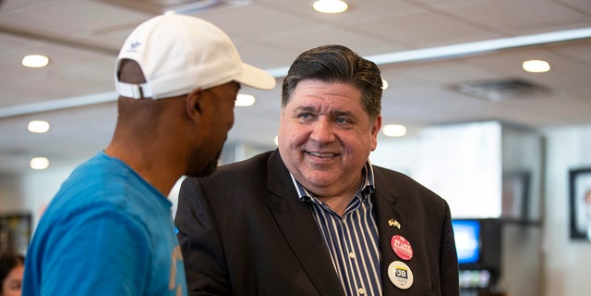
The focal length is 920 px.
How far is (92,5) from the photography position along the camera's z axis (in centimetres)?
536

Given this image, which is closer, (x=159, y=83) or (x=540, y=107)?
(x=159, y=83)

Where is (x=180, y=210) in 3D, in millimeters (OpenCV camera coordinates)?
(-274, 149, 2195)

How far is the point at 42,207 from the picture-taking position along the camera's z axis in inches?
583

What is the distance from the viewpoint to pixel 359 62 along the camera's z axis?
2383mm

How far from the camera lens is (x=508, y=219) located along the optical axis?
9.94 metres

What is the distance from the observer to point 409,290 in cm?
224

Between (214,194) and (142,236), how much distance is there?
0.84 meters

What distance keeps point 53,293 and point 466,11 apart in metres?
4.38

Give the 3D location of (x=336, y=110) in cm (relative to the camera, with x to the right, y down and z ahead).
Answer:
(10, -9, 230)

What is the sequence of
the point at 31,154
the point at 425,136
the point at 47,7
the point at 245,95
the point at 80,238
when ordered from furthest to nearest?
the point at 31,154, the point at 425,136, the point at 245,95, the point at 47,7, the point at 80,238

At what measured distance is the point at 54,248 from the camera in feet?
4.43

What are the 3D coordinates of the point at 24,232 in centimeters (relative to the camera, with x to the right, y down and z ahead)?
(-478, 149, 1625)

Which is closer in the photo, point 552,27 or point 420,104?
point 552,27

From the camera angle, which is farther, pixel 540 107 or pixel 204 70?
pixel 540 107

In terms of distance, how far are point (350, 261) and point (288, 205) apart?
0.20 metres

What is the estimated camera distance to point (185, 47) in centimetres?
149

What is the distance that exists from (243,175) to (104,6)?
10.9ft

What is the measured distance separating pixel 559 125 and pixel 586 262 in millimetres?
1570

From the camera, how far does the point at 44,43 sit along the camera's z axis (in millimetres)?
6340

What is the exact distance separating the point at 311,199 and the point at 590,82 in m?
5.88

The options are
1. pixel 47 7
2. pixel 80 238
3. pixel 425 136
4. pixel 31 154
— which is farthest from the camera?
pixel 31 154

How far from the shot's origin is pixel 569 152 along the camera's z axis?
10539 millimetres
